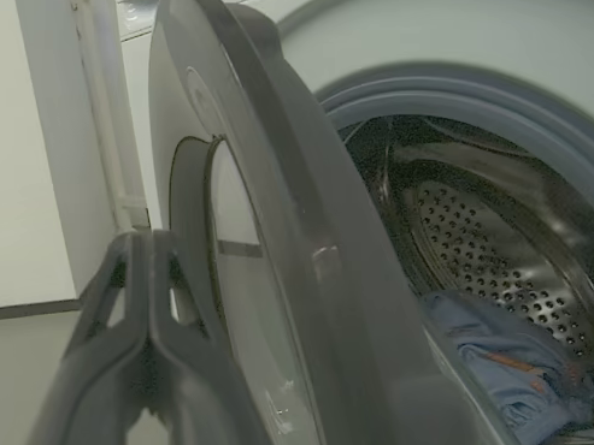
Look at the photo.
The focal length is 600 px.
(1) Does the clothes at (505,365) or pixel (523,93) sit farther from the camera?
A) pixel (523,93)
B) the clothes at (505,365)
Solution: B)
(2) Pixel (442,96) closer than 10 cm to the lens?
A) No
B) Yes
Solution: A)
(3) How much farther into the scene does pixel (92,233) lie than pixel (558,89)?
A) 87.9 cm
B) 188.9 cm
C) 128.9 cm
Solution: C)
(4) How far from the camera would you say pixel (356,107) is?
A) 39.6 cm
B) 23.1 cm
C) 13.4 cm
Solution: A)
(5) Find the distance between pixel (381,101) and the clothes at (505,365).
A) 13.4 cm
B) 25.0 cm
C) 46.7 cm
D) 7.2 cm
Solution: B)
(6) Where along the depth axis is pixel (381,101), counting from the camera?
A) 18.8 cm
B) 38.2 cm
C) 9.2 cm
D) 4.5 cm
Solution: B)
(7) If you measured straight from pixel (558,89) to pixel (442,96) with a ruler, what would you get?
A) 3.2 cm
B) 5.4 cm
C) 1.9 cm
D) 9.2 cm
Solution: B)
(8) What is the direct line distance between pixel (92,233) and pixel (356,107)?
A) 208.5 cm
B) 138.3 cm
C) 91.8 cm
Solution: B)
